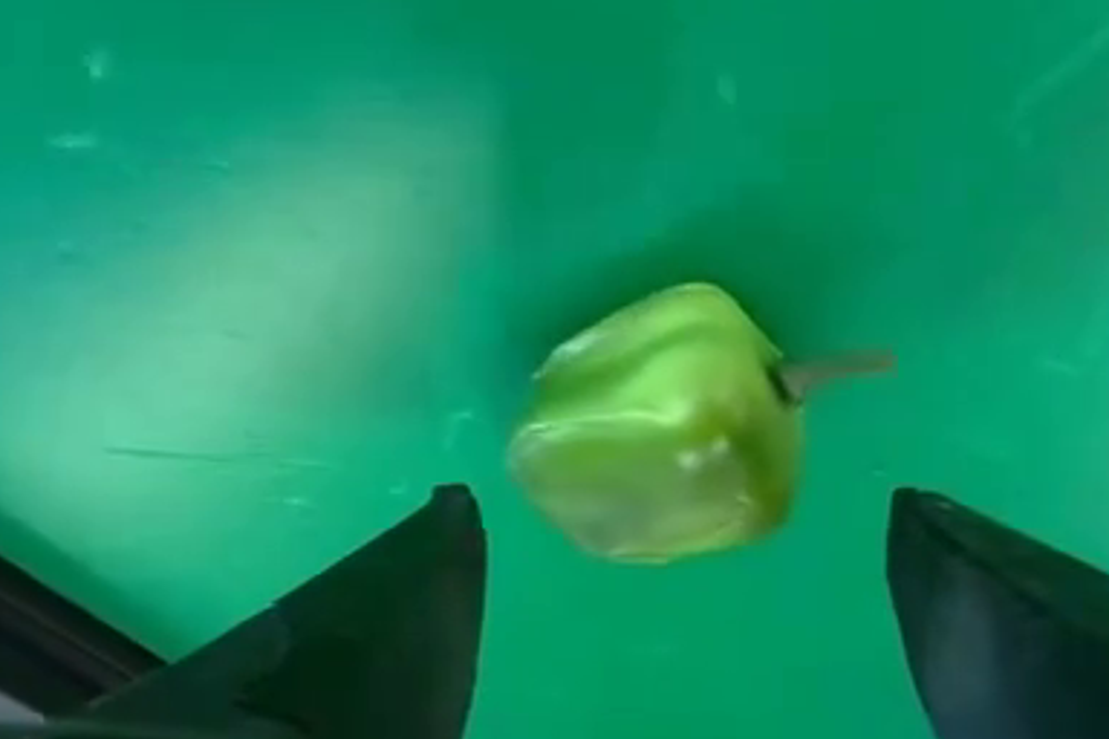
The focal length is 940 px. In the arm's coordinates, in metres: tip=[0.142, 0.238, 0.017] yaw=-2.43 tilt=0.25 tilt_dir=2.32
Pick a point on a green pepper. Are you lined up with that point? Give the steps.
Green pepper: at (659, 422)
Spot straight below the gripper: (692, 527)
Error right in the picture ≈ -0.004 m
Error up in the picture ≈ 0.014 m
Picture right, in the arm's axes = (cos(yaw), sin(yaw)) = (cos(-2.43), sin(-2.43)) = (-0.757, -0.653)
Picture up, in the arm's axes = (-sin(yaw), cos(yaw)) = (0.653, -0.757)
Move = error right × picture right + error up × picture up = -0.004 × (-0.757, -0.653) + 0.014 × (0.653, -0.757) = (0.012, -0.008) m
New position = tip + move = (0.142, 0.238) + (0.012, -0.008) = (0.154, 0.230) m
Distance to move = √(0.012² + (-0.008)²) = 0.014 m
Lined up (within 0.02 m)? 0.014 < 0.02, so yes
